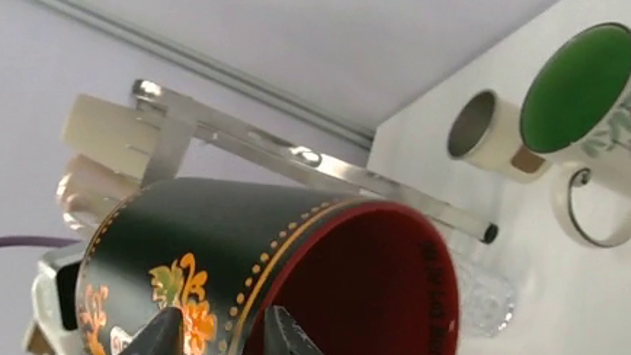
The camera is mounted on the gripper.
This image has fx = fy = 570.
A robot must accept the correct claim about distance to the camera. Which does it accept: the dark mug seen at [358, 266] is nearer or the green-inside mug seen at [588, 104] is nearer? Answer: the dark mug is nearer
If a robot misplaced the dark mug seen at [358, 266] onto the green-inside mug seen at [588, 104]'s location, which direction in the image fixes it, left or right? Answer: left
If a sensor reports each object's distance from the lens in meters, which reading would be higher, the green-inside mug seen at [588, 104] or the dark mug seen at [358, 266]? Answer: the green-inside mug
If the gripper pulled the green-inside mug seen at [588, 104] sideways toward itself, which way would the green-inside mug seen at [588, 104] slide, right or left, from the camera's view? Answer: left
